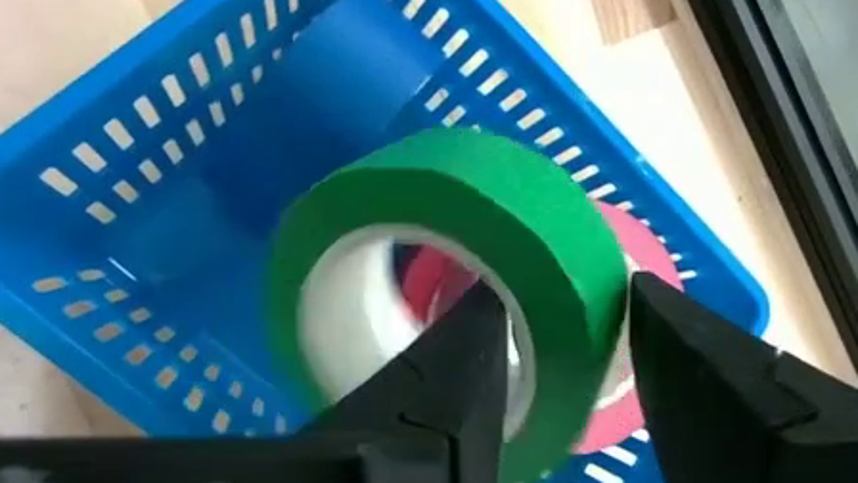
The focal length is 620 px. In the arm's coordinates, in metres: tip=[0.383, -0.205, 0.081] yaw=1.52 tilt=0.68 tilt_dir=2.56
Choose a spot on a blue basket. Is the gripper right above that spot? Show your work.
Blue basket: at (200, 148)
Going straight down, the gripper lands at: (582, 310)
Offset right in the picture ≈ -0.070 m
Offset up in the picture ≈ 0.041 m
Picture right, in the arm's axes = (cos(yaw), sin(yaw)) = (cos(1.52), sin(1.52)) = (0.051, 0.999)
Picture up, in the arm's axes = (-sin(yaw), cos(yaw)) = (-0.999, 0.051)
Move = offset right · picture right + offset up · picture up = -0.070 · (0.051, 0.999) + 0.041 · (-0.999, 0.051) = (-0.045, -0.068) m
New position = tip + move = (0.383, -0.205) + (-0.045, -0.068) = (0.338, -0.273) m
Length of the move = √((-0.045)² + (-0.068)²) = 0.082 m
Lined up (within 0.02 m)? 0.082 ≥ 0.02, so no
